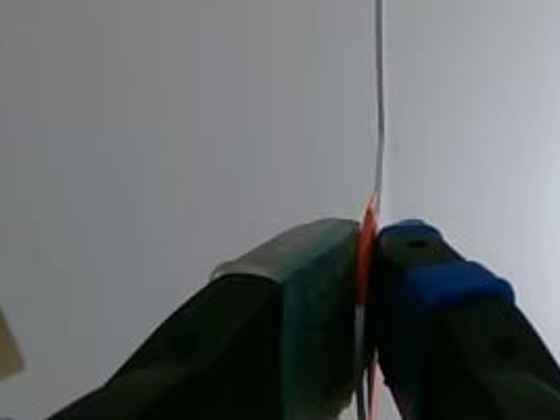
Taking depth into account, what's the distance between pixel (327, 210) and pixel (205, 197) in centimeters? 19.4 cm
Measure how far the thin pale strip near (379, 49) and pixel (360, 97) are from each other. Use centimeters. 7.5 cm
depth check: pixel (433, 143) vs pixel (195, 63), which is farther Pixel (433, 143)
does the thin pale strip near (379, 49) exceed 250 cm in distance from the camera Nope
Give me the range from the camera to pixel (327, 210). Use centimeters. 126.8 cm
